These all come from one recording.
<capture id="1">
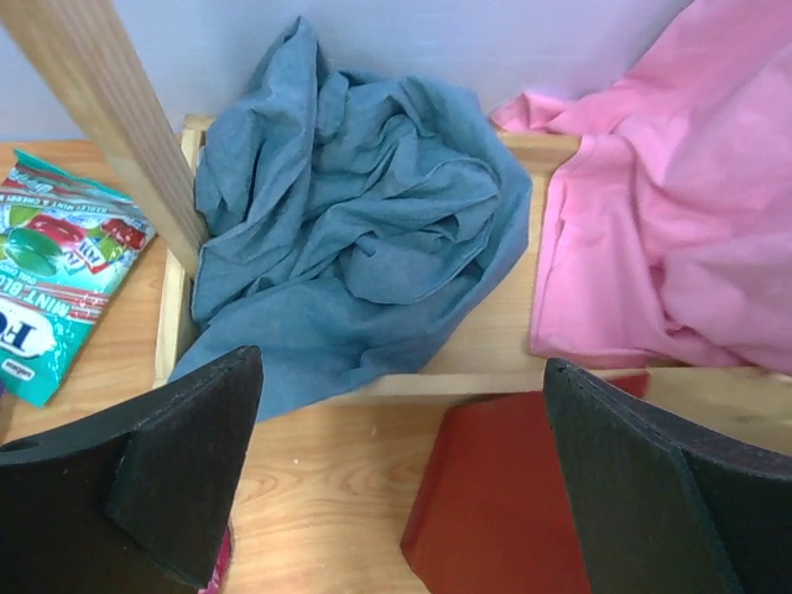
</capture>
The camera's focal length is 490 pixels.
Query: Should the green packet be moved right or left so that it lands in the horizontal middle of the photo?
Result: right
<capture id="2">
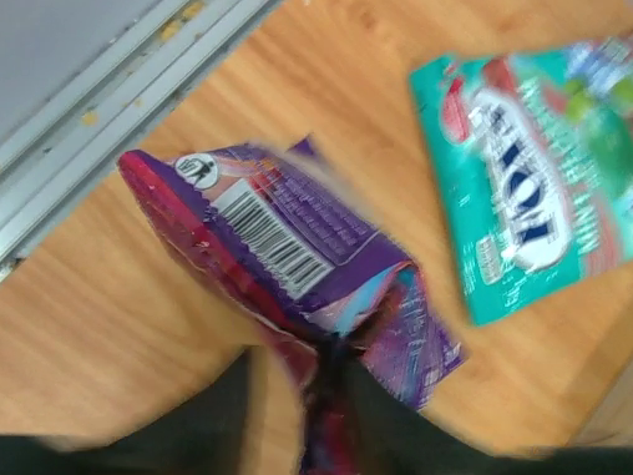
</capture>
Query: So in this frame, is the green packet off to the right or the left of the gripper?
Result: right
